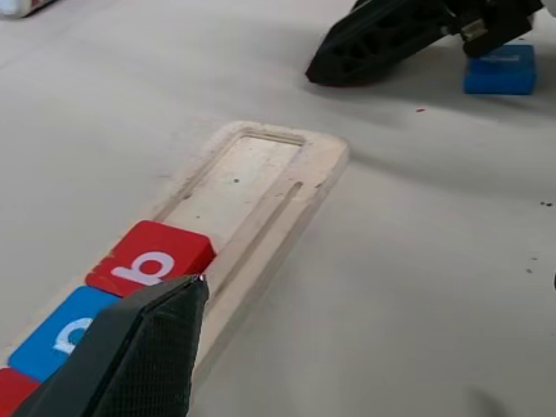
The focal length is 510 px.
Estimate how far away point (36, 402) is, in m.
0.06
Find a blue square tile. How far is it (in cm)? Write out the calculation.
Location: (502, 67)
Edge pixels: (466, 69), (536, 69)
Size in pixels = 536 − 466 = 70 px
Real size ≈ 2.9 cm
Distance = focal length × real size / size in pixels = 510 × 2.9 / 70 = 21.1 cm
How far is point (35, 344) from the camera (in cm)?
14.2
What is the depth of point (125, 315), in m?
0.08
